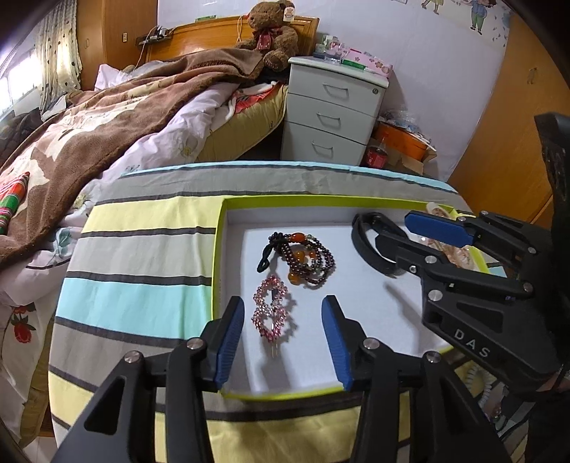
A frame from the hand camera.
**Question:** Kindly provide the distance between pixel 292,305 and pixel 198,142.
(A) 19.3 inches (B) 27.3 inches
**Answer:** (A)

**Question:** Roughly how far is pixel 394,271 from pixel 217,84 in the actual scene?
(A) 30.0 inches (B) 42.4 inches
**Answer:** (A)

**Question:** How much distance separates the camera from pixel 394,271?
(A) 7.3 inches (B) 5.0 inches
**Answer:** (A)

